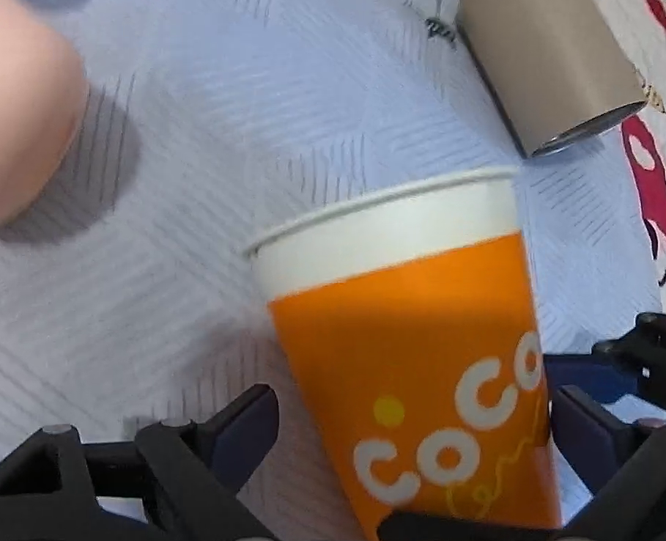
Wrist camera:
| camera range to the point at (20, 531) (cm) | 6.1 |
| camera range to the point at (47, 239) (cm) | 15.8 |
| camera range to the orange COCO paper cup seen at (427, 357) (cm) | 12.9 |
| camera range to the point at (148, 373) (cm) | 16.3 |
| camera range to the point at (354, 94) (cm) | 24.0 |
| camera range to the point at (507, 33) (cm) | 25.6 |
